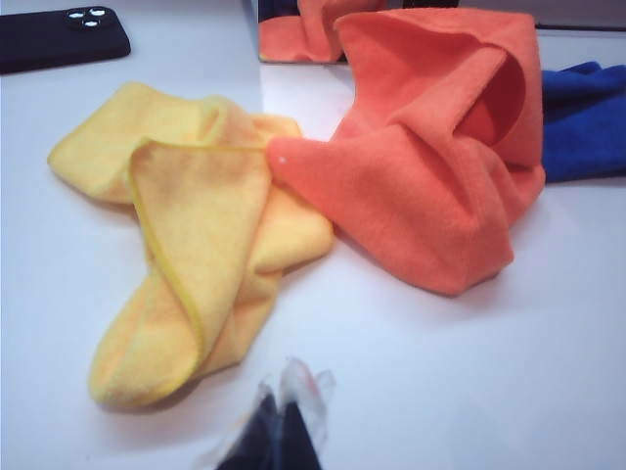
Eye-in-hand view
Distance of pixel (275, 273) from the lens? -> 10.4 inches
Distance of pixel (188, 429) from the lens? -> 8.4 inches
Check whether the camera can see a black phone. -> yes
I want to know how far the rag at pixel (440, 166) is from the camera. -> 10.2 inches
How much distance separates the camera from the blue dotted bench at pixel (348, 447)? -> no blue dotted bench visible
